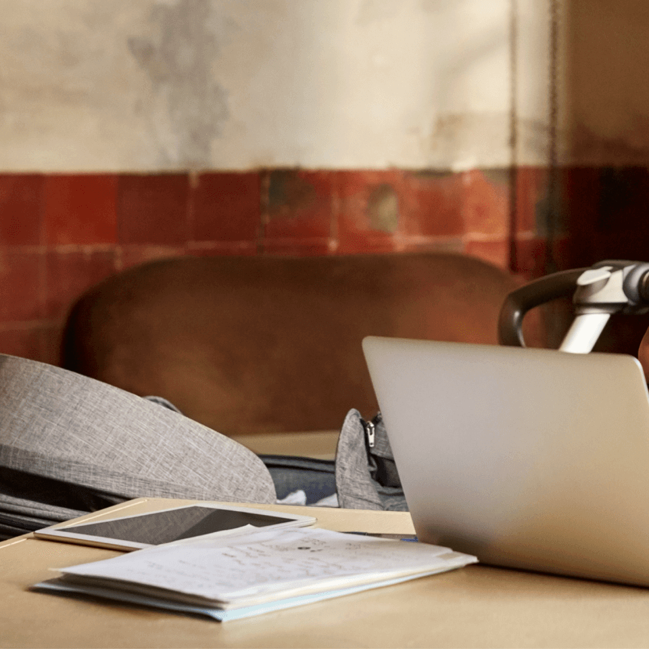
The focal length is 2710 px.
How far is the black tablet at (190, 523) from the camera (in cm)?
282.5
